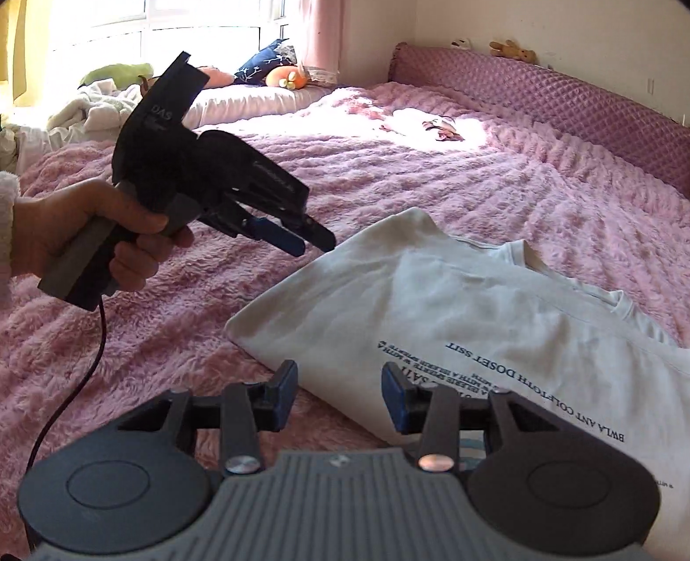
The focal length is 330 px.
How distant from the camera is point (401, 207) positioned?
49.3 cm

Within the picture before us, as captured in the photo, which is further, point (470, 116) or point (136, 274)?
point (470, 116)

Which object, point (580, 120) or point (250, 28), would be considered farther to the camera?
point (250, 28)

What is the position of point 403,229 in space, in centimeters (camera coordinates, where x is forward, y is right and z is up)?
(39.9, 7.2, 6.3)

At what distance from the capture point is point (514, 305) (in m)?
0.29

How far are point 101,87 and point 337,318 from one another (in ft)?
4.46

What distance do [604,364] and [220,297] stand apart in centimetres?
37.4

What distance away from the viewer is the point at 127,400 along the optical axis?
7.45 inches

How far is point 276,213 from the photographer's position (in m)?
0.24

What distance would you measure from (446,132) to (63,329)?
1371 mm

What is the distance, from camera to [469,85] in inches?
63.97

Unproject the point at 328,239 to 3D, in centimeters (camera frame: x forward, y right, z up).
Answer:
(26.7, -1.4, 3.3)

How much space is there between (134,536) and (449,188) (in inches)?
26.74

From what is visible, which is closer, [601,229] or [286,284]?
[286,284]

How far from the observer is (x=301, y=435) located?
0.619 feet

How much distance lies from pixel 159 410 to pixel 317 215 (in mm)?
386

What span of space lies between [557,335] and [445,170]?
1.957ft

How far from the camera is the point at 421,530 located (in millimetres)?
39

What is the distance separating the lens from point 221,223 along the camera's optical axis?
27.0cm

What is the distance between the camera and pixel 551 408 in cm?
19.9

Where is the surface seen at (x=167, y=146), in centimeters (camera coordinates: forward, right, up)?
(17.5, -11.1, 8.5)

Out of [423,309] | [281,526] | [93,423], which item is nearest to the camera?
[281,526]

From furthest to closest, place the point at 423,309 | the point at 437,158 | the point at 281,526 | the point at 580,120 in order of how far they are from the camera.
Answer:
the point at 580,120
the point at 437,158
the point at 423,309
the point at 281,526
